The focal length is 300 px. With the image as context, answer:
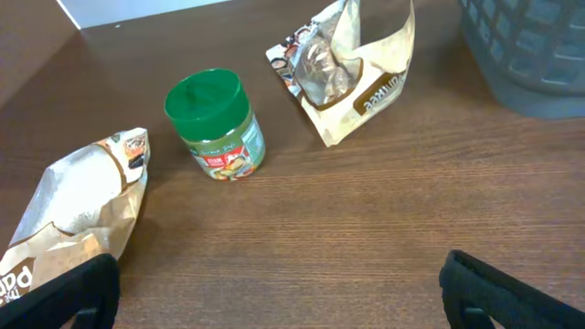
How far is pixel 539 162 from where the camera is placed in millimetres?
238

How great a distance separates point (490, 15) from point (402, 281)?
0.239 metres

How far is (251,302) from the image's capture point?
0.215 m

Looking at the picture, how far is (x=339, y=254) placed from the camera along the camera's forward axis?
0.224 meters

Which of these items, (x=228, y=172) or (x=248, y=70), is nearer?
(x=228, y=172)

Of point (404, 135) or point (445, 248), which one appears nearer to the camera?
point (445, 248)

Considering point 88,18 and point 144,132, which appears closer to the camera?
point 144,132

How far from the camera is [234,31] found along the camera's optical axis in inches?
18.96

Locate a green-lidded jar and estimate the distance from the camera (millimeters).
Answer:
(212, 123), 229 millimeters

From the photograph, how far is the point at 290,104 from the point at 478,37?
207mm

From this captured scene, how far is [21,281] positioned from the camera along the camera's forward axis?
0.645 ft

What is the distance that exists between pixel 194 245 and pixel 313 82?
20.9 centimetres

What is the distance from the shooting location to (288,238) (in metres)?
0.240

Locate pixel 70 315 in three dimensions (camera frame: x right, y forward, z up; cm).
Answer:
(-4.9, 6.5, -3.3)

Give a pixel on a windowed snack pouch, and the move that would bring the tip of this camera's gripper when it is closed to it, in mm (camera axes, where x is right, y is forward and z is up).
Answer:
(352,68), offset (60, 201, 131)

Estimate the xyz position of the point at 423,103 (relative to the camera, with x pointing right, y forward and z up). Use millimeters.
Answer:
(133, 302, 63)

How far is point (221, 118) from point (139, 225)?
0.452 feet

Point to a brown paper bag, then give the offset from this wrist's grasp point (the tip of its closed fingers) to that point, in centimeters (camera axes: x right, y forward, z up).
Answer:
(79,206), offset (-19.3, 17.0, -0.3)

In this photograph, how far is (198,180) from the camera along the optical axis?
0.297 meters

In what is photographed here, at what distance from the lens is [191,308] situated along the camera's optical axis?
8.69 inches
